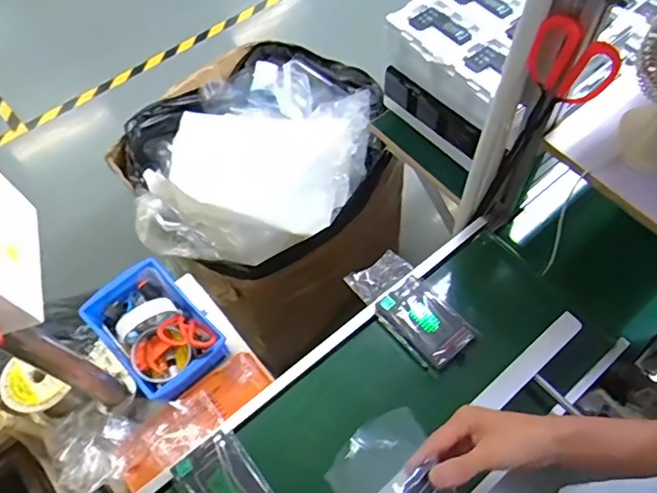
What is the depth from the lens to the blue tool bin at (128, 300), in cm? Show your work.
Opposite edges: (114, 278), (197, 381)
Physical size parallel to the image plane ~ 20.9 cm
Size in the image = sqrt((197 - 114)**2 + (381 - 278)**2) = 132 px
Focal length ~ 530 px
Distance from the camera = focal length * physical size / size in the image = 530 * 20.9 / 132 = 83.9 cm
